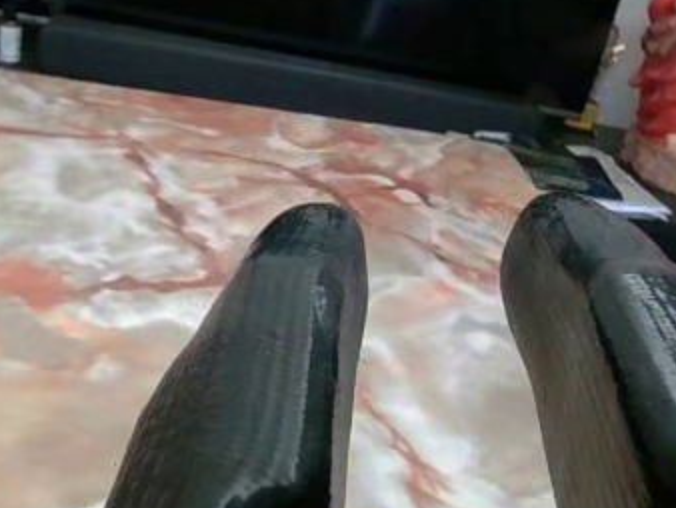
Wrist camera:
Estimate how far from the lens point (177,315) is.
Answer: The camera is separated from point (177,315) by 499mm.
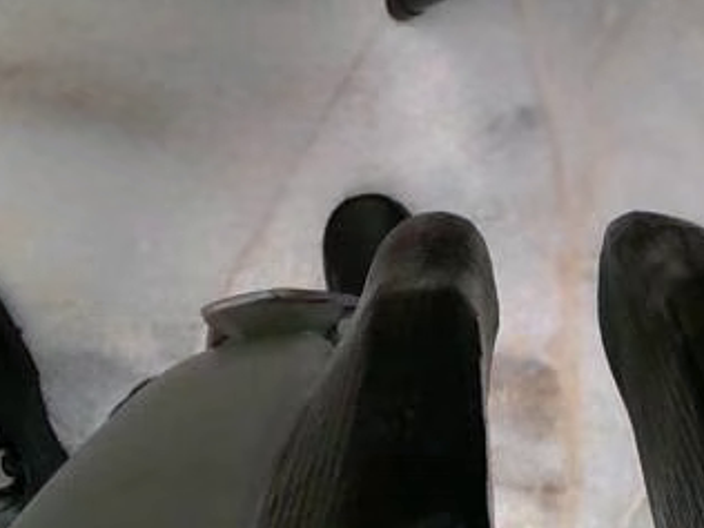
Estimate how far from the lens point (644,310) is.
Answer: The camera is separated from point (644,310) by 78mm.
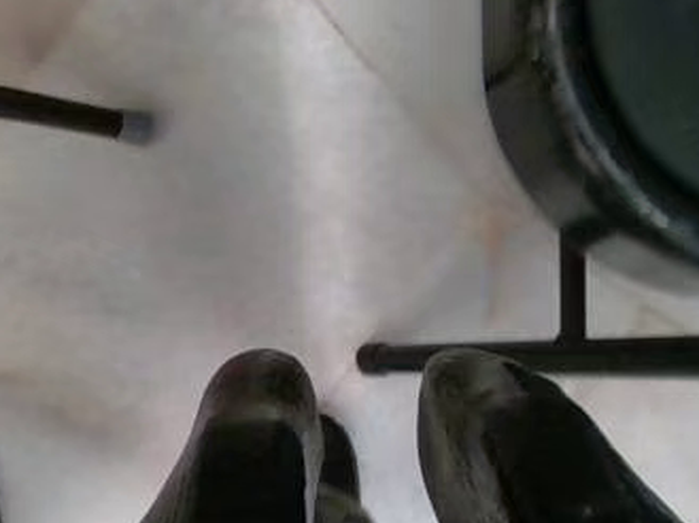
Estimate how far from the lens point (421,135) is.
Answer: The camera is separated from point (421,135) by 650mm.
